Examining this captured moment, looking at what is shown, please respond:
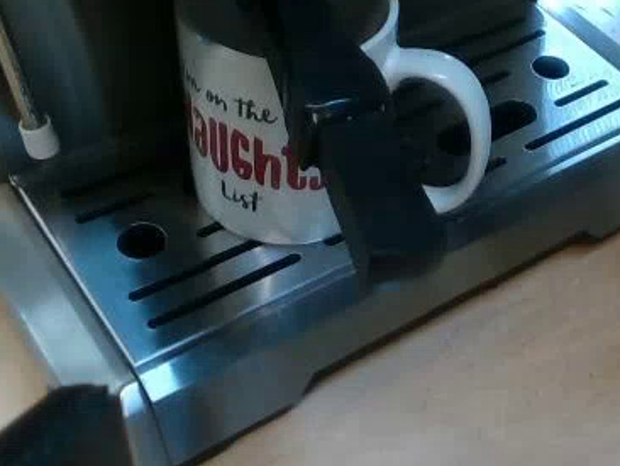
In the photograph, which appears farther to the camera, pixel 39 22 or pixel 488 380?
pixel 488 380

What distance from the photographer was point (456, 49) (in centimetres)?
51.1

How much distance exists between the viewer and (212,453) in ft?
1.373

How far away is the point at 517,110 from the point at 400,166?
247 millimetres

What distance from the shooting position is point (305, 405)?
434 mm

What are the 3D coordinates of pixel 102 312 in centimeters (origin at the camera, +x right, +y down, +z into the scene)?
(-7.7, 3.0, 39.4)

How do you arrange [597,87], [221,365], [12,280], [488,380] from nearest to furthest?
[221,365] < [12,280] < [488,380] < [597,87]

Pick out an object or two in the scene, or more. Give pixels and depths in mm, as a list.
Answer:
- unidentifiable dark strip (339, 127): 265 mm
- mug (239, 155): 384 mm

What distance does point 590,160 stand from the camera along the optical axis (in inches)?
18.04

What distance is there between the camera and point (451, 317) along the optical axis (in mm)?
466

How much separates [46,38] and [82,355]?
0.118 metres

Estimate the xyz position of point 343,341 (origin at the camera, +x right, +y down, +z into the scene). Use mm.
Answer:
(13, 44, 413)

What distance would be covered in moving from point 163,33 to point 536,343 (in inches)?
8.24

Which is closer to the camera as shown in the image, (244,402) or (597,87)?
(244,402)

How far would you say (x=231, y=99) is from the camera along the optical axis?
14.43 inches

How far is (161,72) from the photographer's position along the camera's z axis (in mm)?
433

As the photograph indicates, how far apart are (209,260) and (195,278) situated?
1.2cm

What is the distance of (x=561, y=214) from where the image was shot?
0.454 meters
